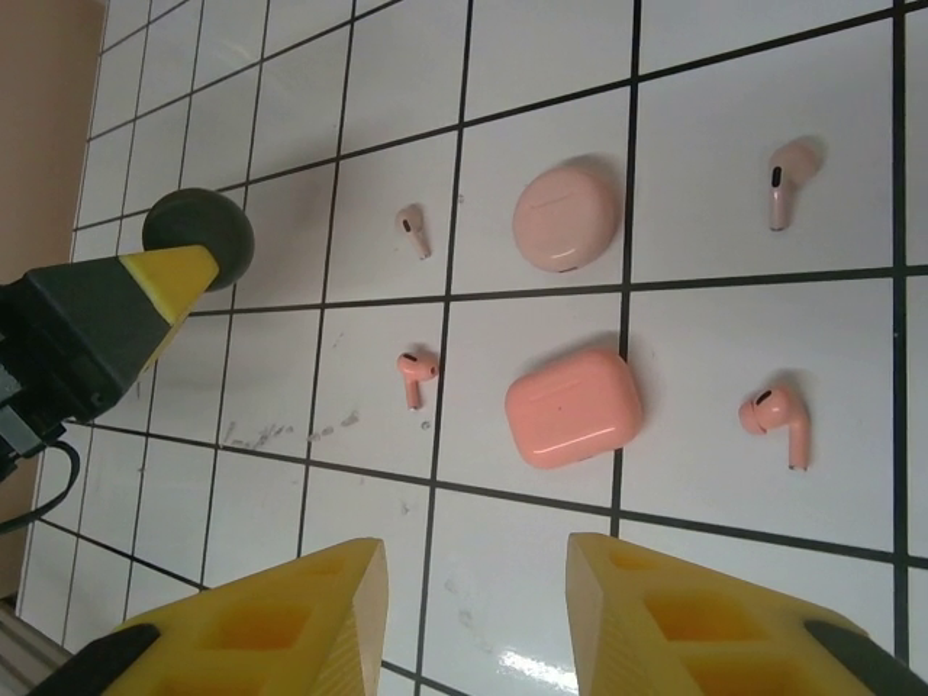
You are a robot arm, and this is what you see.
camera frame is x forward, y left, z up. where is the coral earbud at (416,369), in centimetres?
(30.8, 2.5, -0.8)
